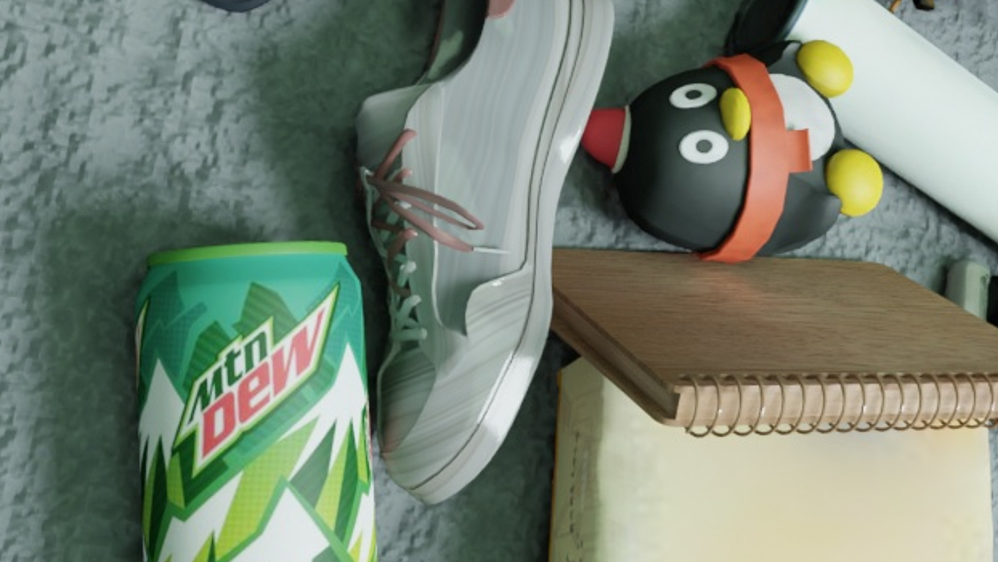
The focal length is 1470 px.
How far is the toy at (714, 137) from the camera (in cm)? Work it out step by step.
Edges: (580, 149), (853, 71)
Actual size: about 13.0 cm
Apparent size = sqrt((853 - 580)^2 + (149 - 71)^2) = 284 px
Depth = focal length * actual size / apparent size = 1470 * 13.0 / 284 = 67.3 cm
